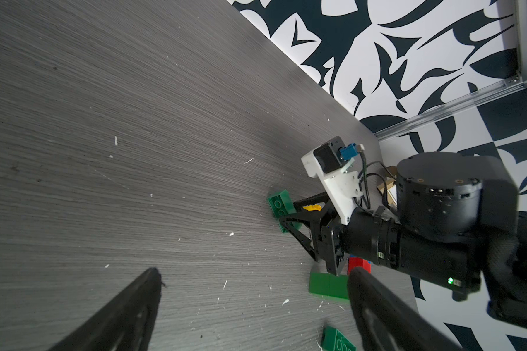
For the fingers to line up with the green lego brick at pixel <332, 333>, the hand should shift 5.1 in right.
According to the wrist camera, the green lego brick at pixel <332, 333> sits relative to the claw's center line at 10.8 in down.
The depth of the green lego brick at pixel <332, 333> is 12.4 in.
